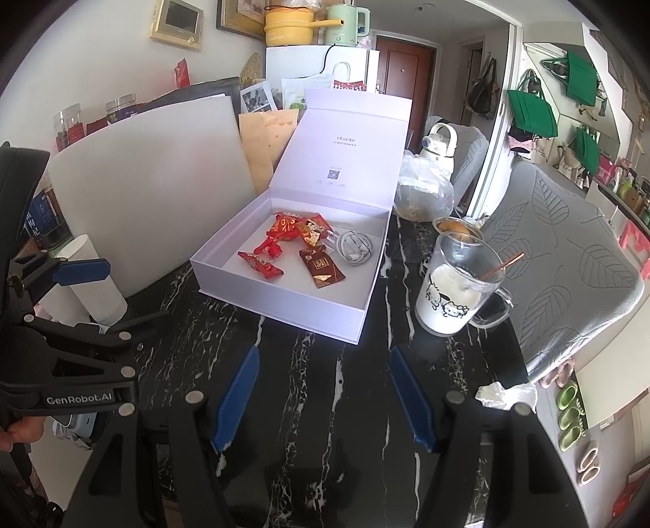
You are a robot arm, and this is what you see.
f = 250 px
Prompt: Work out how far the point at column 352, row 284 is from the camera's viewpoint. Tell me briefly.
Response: 34.6 cm or so.

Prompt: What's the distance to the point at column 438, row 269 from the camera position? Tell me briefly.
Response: Close to 24.1 cm.

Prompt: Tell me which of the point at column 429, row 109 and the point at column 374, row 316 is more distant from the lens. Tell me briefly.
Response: The farther one is the point at column 429, row 109.

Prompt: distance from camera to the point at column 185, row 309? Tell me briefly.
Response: 30.0 cm.

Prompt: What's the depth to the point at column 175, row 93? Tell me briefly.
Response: Estimated at 31.9 cm.

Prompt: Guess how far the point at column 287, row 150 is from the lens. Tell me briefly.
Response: 44.3 cm or so.

